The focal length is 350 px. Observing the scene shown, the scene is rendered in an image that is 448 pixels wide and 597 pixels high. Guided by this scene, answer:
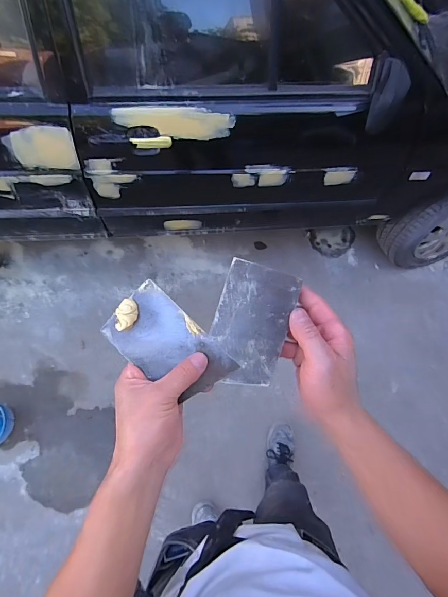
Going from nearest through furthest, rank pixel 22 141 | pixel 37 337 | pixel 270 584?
pixel 270 584 < pixel 22 141 < pixel 37 337

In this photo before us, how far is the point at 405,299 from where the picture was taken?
1.72 m

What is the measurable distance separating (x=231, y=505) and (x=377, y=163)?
4.309 ft

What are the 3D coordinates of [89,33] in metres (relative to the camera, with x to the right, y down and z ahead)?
(-0.333, -0.656, 0.860)

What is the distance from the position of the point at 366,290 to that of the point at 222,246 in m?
0.77

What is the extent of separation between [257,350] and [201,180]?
938 mm

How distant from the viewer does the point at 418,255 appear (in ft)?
5.54

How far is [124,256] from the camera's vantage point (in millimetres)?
1741

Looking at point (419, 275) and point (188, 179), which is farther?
point (419, 275)

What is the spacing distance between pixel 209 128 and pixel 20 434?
129.8 centimetres

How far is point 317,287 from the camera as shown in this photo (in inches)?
69.77

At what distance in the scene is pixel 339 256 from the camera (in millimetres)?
1817

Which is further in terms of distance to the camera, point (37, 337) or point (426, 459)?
point (37, 337)

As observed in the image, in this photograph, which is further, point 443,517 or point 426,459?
point 426,459

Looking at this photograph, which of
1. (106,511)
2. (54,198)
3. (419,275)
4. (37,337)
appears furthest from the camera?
(419,275)

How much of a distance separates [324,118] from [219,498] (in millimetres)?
1363

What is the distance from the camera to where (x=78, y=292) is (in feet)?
5.49

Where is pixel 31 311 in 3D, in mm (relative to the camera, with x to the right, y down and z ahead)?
(-886, 58, 1598)

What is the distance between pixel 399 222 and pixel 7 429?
176.1 cm

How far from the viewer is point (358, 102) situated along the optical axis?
102.6 cm

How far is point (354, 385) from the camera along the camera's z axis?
31.6cm

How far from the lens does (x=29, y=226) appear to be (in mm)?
1313

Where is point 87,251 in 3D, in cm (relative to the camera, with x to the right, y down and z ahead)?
(-68.0, -23.2, 173.1)
